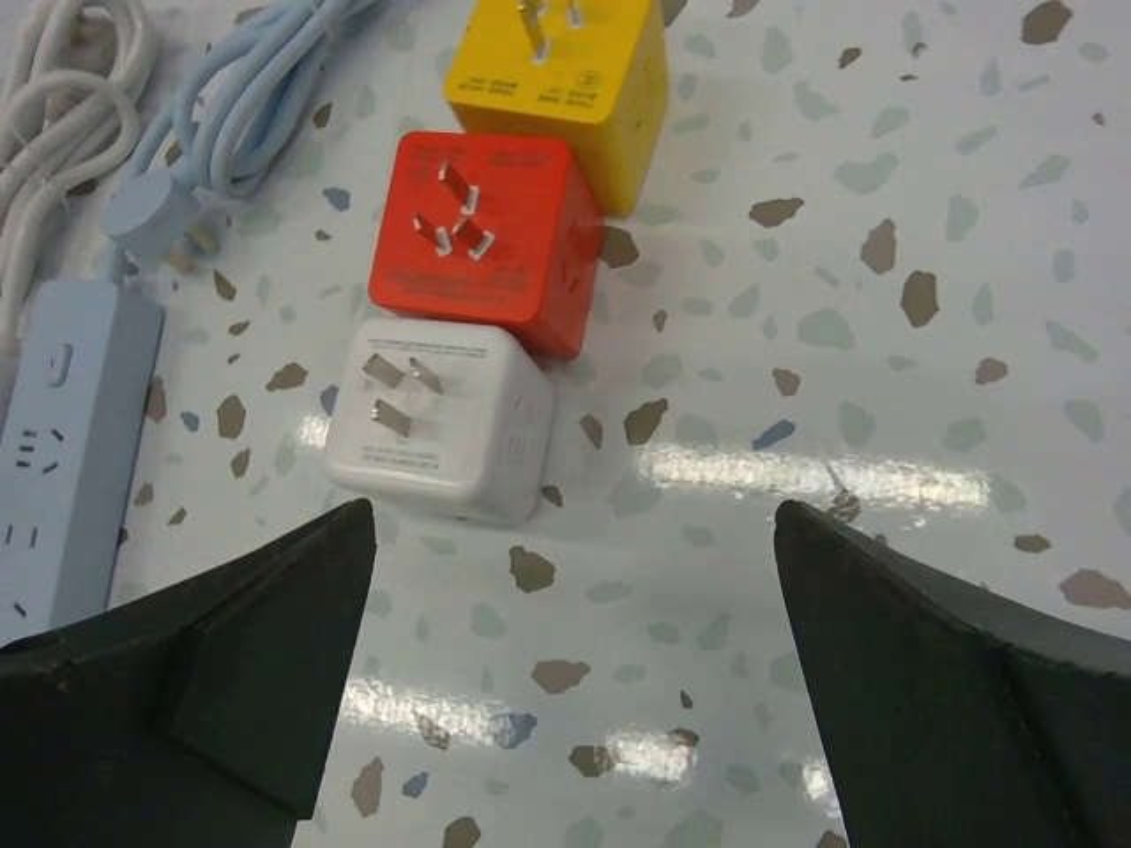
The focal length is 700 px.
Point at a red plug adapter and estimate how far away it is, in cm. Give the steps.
Position in the image: (492, 228)
Endpoints: (474, 322), (511, 137)
Size in the image = √((511 - 474)² + (322 - 137)²) = 189 px
Actual size ≈ 6.0 cm
Distance from the camera = focal length × actual size / size in the image = 700 × 6.0 / 189 = 22.2 cm
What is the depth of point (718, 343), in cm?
25.6
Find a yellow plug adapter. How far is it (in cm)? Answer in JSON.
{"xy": [568, 69], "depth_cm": 21.9}
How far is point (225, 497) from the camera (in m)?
0.290
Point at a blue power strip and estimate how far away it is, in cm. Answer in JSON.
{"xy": [73, 431], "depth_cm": 27.9}
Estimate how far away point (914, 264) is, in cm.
24.5
